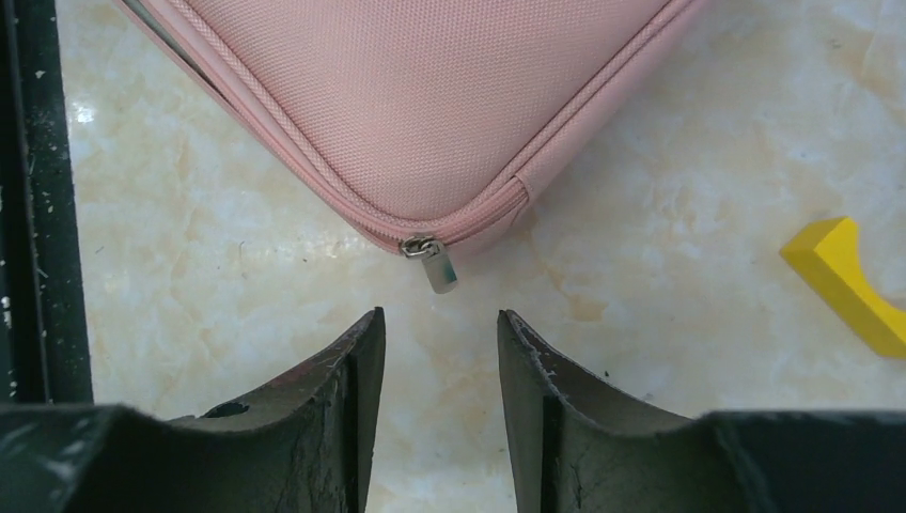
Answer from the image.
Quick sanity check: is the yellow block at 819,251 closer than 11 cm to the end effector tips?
no
